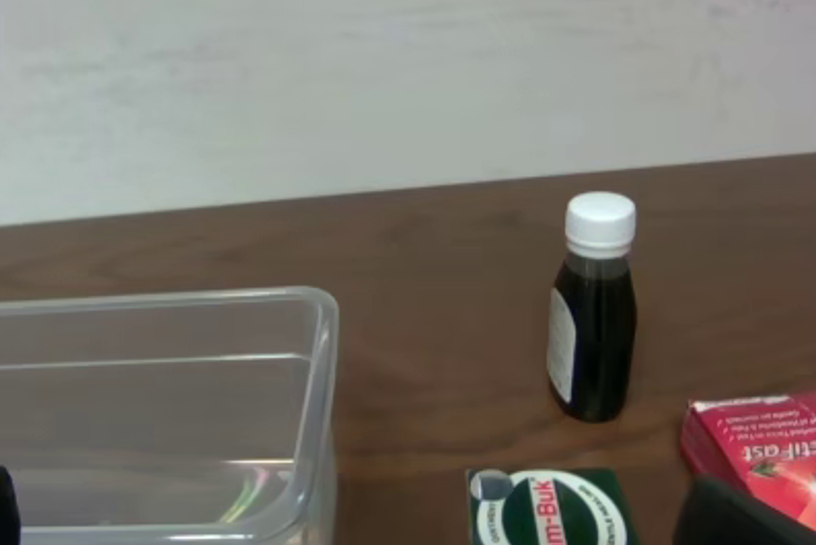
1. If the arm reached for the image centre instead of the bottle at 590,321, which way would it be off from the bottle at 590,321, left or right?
left
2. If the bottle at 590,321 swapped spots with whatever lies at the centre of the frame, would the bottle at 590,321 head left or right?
left
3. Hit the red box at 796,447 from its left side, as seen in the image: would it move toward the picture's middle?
no
